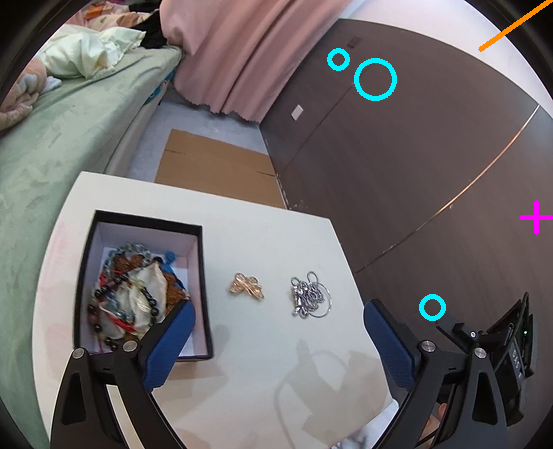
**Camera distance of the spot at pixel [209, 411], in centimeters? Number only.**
13.8

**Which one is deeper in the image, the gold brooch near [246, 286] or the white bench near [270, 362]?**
gold brooch

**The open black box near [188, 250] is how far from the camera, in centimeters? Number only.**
20.2

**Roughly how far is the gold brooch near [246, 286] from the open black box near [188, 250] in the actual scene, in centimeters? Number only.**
7.7

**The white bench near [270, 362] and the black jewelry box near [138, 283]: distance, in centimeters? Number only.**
15.2

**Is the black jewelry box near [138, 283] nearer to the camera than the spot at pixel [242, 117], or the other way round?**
black jewelry box near [138, 283]

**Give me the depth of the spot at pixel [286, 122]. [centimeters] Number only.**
123.9

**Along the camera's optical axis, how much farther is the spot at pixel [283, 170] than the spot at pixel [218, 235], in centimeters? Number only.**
94.6

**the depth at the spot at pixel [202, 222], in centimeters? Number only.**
25.5

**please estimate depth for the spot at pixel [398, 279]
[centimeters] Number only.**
58.7

